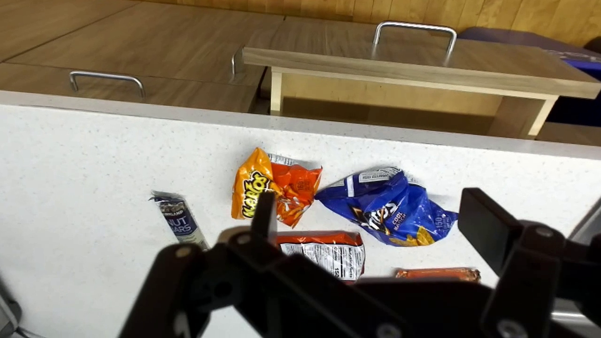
For a 20 centimetres opening, is the blue bag at x=374, y=198 narrow enough? Yes or no?
Answer:
Yes
If you measured straight from the orange bag at x=270, y=172 to the blue bag at x=374, y=198 with a ruler, what would you get? Tell me briefly.
Answer:
Roughly 12.5 centimetres in a straight line.
Length of the blue bag at x=374, y=198? Tell me briefly.
Answer:
13.4 centimetres, roughly.
I'd like the distance from the camera to the blue bag at x=374, y=198. Tell me briefly.
Answer:
40.2 centimetres.
